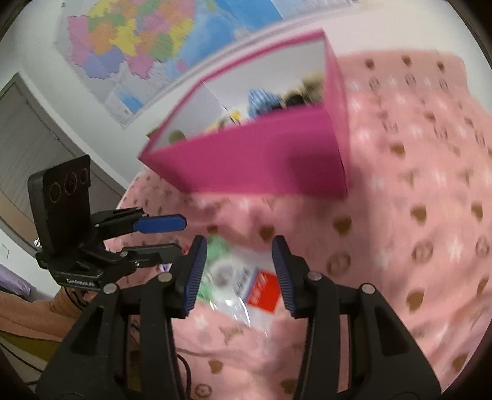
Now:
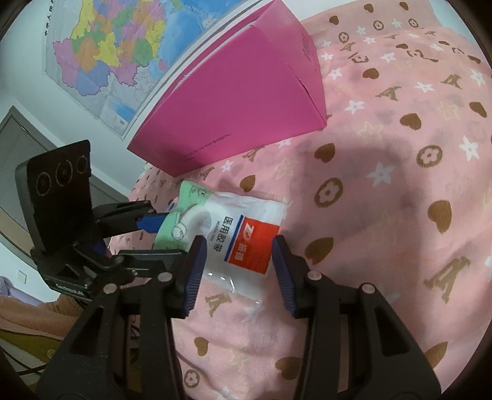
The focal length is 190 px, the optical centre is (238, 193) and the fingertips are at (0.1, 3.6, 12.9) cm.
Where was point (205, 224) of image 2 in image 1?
[225, 272]
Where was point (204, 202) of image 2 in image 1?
[224, 251]
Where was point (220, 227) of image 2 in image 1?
[239, 275]
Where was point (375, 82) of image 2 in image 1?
[399, 160]
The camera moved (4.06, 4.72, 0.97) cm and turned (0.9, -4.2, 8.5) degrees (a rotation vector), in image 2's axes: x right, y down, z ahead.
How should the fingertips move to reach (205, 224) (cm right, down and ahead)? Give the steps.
In image 1: (225, 272)
Lens distortion: too large to triangulate
Depth by eye ~ 13.7 cm
Right of the camera = (x - centre x) * depth / focal length = (205 - 238) * 13.7 / 190 = -2.4 cm
Down from the camera = (y - centre y) * depth / focal length = (224 - 193) * 13.7 / 190 = 2.2 cm
Offset = (right, down, depth) - fingertips = (-2.4, 2.2, 13.7) - (0.1, 3.6, 12.9) = (-2.5, -1.4, 0.8) cm
If I closed now, would that point be between the fingertips? maybe
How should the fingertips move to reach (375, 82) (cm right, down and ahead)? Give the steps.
In image 1: (399, 160)
Lens distortion: too large to triangulate
Depth by eye ~ 12.1 cm
Right of the camera ~ 13.0 cm
Down from the camera ~ -10.5 cm
Offset = (right, down, depth) - fingertips = (13.0, -10.5, 12.1) - (0.1, 3.6, 12.9) = (12.9, -14.1, -0.8) cm
If I closed now, would that point be between the fingertips? no
